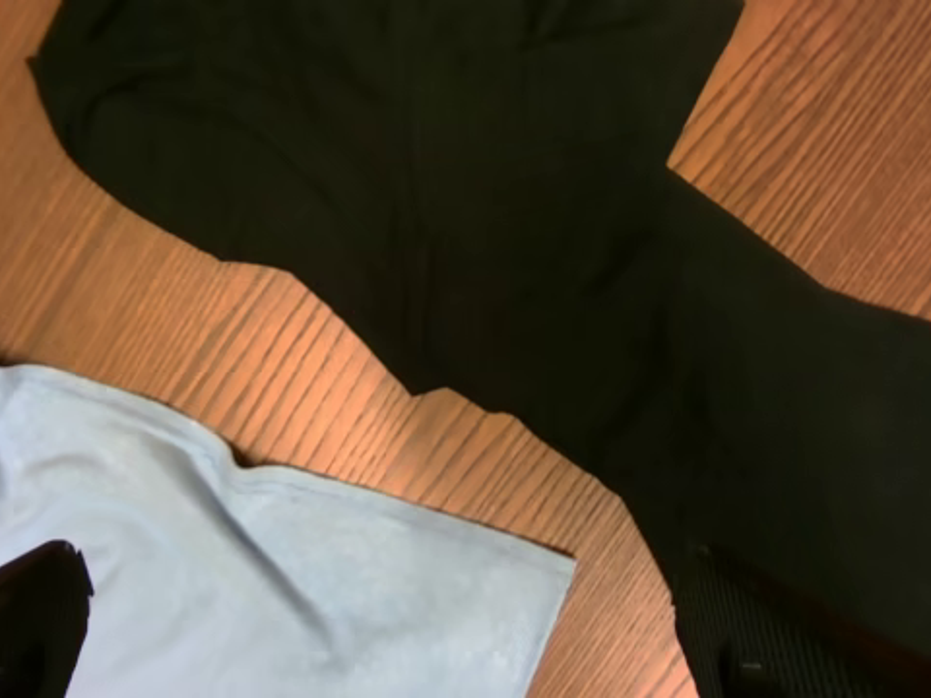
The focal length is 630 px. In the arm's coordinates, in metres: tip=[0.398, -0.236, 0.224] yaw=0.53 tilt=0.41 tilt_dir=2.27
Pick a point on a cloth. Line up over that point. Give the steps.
Cloth: pixel (289, 584)
Spot straight below the gripper: (414, 402)
Gap right in the picture ≈ -0.064 m
Gap up in the picture ≈ -0.098 m
Picture right, in the arm's axes = (cos(yaw), sin(yaw)) = (cos(0.53), sin(0.53)) = (0.863, 0.506)
Picture up, in the arm's axes = (-sin(yaw), cos(yaw)) = (-0.506, 0.863)
Move = gap right × picture right + gap up × picture up = -0.064 × (0.863, 0.506) + (-0.098) × (-0.506, 0.863) = (-0.006, -0.117) m
New position = tip + move = (0.398, -0.236) + (-0.006, -0.117) = (0.392, -0.353) m
Distance to move = √((-0.006)² + (-0.117)²) = 0.117 m
Lined up already (within 0.02 m)? 0.117 ≥ 0.02, so no
